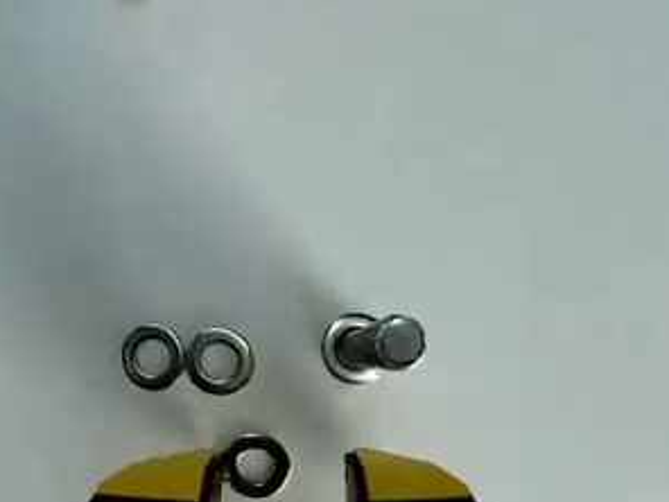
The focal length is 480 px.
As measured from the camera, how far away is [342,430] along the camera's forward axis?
5.18 inches

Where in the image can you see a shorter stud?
(374, 344)

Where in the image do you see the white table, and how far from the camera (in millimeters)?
(548, 68), 167 millimeters

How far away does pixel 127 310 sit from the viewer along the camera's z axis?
13.3 centimetres

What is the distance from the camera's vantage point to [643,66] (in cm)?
17.6

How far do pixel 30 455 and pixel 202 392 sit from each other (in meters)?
0.063

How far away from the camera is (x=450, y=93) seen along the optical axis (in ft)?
0.523

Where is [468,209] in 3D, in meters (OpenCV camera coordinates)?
(0.044, -0.013, 0.150)

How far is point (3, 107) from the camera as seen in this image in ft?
0.471

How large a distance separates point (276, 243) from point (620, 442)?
139mm

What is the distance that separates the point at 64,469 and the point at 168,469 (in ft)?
0.202

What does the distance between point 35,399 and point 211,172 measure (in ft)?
0.304

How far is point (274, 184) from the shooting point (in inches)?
5.74

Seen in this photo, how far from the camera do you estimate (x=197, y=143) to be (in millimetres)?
146

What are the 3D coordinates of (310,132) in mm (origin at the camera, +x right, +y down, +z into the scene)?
(-7, -38, 151)

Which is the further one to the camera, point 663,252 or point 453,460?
point 663,252

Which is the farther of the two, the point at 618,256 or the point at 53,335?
the point at 618,256

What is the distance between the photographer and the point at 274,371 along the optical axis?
0.133 m
